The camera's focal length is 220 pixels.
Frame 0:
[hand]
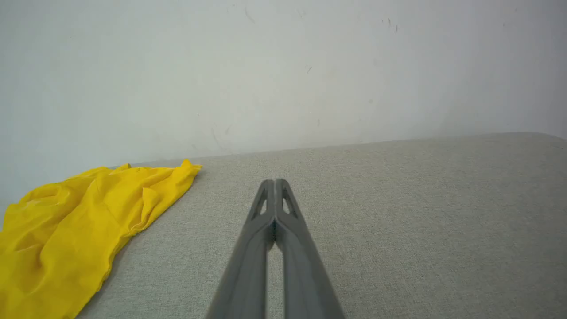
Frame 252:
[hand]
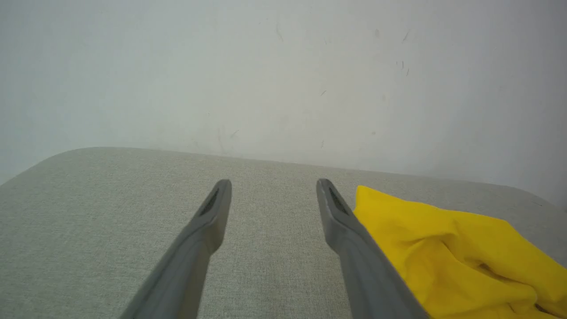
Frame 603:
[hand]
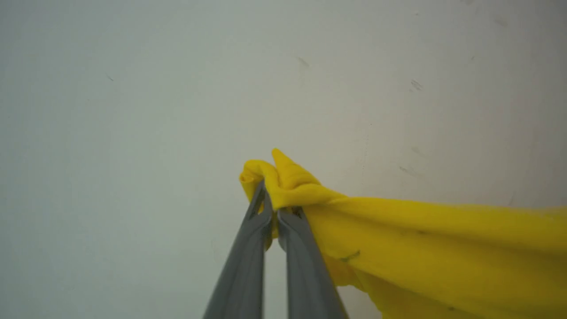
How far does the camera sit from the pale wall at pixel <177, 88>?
23.3 cm

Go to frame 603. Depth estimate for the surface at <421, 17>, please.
21.4 cm

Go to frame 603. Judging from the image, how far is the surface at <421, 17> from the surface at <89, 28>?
38.4 cm

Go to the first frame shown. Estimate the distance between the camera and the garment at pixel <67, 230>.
25.5 cm

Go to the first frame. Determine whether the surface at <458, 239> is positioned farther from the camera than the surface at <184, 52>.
no

